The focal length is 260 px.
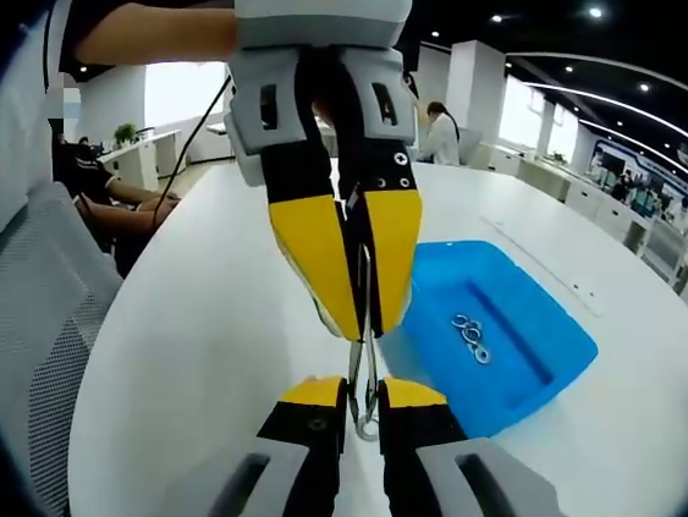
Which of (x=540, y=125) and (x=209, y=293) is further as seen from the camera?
(x=540, y=125)

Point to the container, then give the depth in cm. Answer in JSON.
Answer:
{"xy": [539, 361], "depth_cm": 16.4}

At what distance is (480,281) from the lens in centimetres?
24.9

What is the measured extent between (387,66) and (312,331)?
18.9 cm

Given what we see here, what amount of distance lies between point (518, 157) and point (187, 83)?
5.045 metres

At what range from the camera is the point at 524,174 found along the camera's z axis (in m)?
2.362

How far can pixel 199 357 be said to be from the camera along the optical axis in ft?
0.548

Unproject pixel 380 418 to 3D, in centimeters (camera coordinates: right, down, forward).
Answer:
(1.2, 5.8, 7.9)

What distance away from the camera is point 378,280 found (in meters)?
0.082

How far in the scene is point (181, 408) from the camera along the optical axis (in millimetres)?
128

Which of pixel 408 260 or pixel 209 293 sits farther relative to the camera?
pixel 209 293

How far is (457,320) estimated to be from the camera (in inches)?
8.38

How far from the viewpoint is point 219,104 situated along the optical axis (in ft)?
11.087

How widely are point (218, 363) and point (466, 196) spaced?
0.591 meters

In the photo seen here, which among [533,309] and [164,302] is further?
[164,302]

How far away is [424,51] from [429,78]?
1.810ft

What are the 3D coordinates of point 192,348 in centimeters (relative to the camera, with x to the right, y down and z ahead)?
(-12.3, 7.1, 17.2)

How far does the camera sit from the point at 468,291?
0.250 meters
